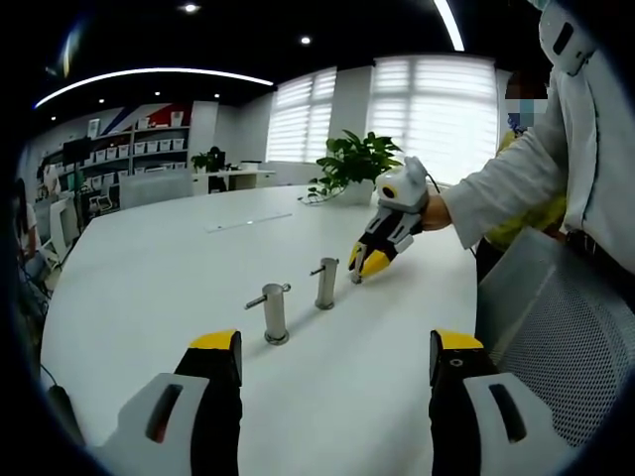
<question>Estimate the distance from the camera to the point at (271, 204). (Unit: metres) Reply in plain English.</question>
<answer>0.80 metres.</answer>
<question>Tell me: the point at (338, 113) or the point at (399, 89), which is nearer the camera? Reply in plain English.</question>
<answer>Pretty sure it's the point at (399, 89).</answer>
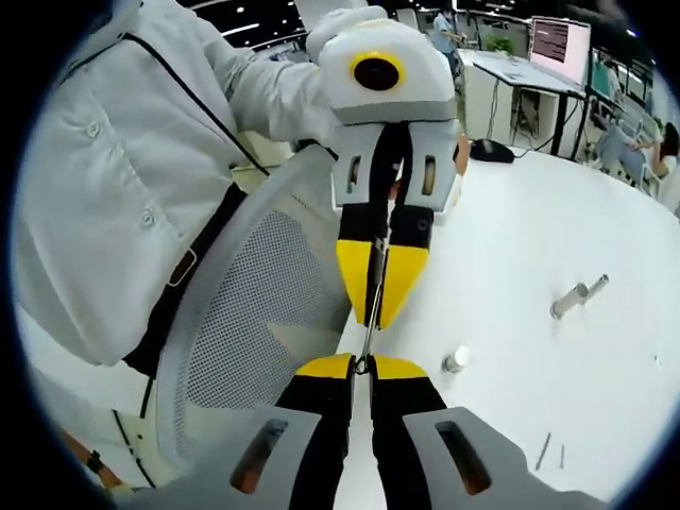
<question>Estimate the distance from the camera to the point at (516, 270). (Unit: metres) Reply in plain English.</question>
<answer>0.25 metres.</answer>
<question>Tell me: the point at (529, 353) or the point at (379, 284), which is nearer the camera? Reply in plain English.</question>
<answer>Pretty sure it's the point at (379, 284).</answer>
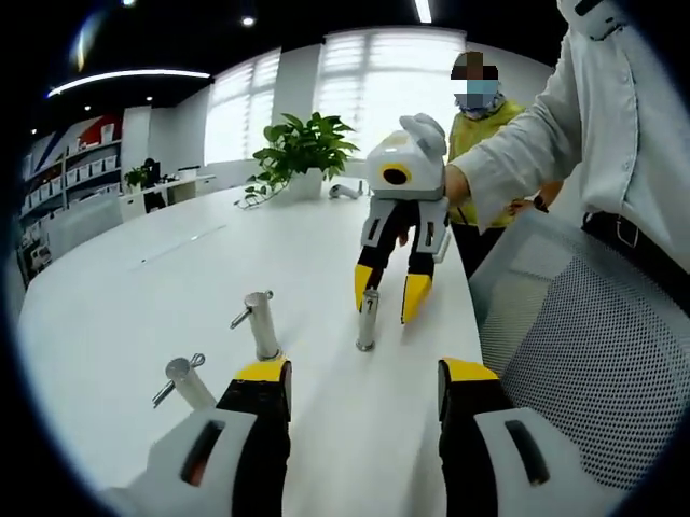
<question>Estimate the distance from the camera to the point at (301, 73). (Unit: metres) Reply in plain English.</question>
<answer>2.06 metres.</answer>
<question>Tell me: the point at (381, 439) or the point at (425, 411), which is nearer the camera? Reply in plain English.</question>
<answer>Pretty sure it's the point at (381, 439).</answer>
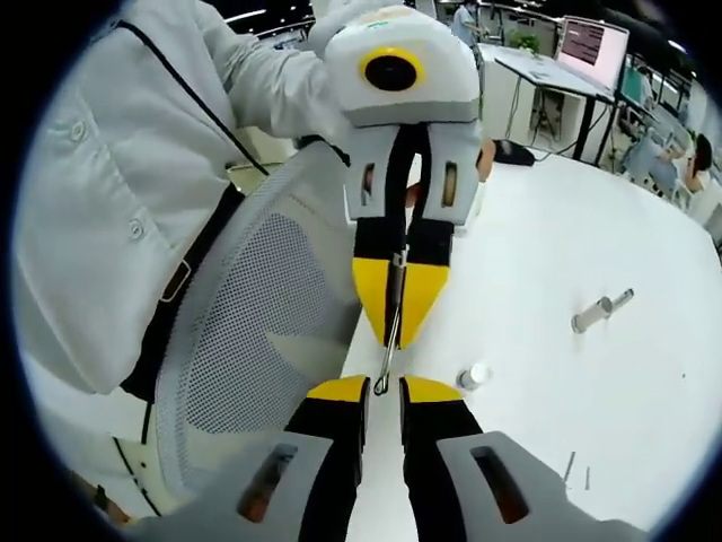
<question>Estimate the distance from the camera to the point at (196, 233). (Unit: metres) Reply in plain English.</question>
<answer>0.16 metres.</answer>
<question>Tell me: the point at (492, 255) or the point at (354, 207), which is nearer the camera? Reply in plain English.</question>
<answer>Pretty sure it's the point at (354, 207).</answer>
